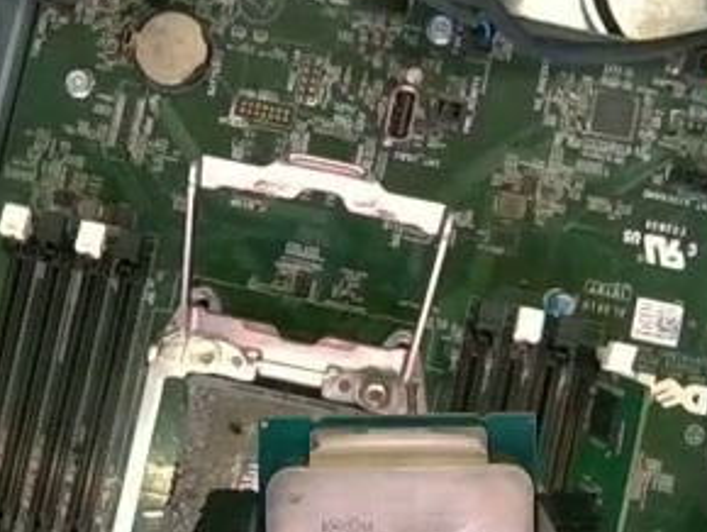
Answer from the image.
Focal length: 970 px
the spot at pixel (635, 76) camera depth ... 26.4 cm
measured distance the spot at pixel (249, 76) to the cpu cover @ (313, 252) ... 5.1 cm
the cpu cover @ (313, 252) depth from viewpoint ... 26.5 cm
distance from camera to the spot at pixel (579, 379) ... 26.1 cm
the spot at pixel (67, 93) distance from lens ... 26.3 cm
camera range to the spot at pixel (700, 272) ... 26.6 cm
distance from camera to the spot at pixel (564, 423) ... 26.3 cm
